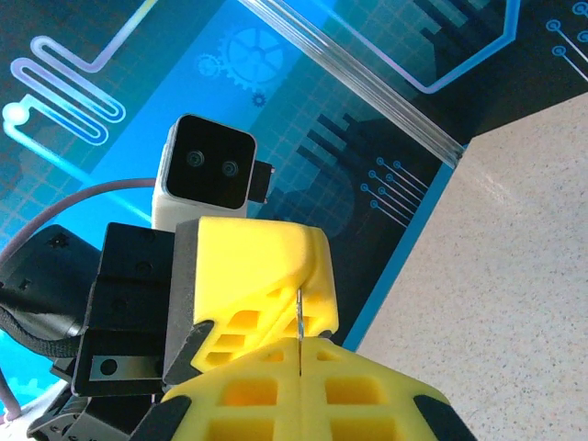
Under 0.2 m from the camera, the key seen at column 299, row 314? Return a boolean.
true
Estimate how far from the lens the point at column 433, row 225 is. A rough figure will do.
about 0.71 m
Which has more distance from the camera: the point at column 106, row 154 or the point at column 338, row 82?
the point at column 338, row 82
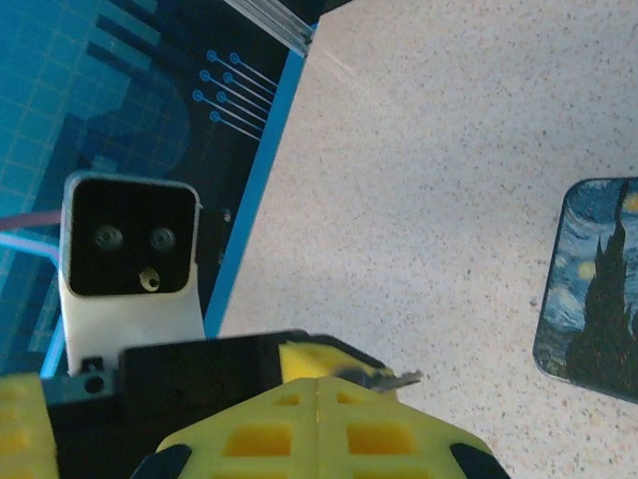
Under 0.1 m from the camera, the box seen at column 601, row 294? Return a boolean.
false
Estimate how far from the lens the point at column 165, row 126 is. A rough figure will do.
about 0.67 m
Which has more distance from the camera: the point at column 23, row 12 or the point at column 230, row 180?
the point at column 230, row 180
